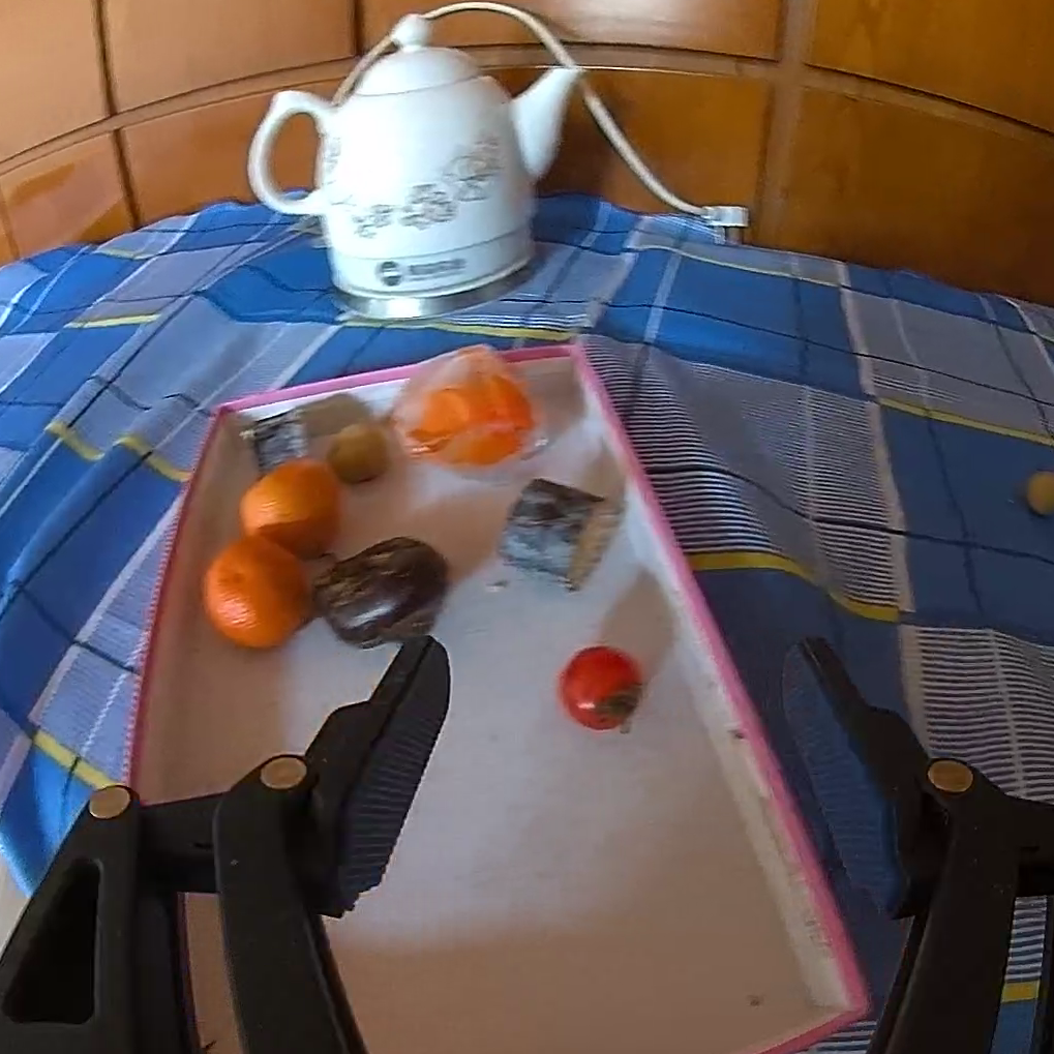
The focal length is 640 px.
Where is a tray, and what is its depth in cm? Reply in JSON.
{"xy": [594, 912], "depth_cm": 14.8}
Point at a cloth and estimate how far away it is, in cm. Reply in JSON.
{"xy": [840, 431], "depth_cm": 32.4}
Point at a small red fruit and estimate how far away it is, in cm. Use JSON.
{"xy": [599, 684], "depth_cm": 18.0}
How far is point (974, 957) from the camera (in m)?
0.041
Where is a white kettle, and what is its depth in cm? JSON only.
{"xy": [432, 160], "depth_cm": 33.8}
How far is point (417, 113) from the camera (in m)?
0.327
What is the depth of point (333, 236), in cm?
37.6
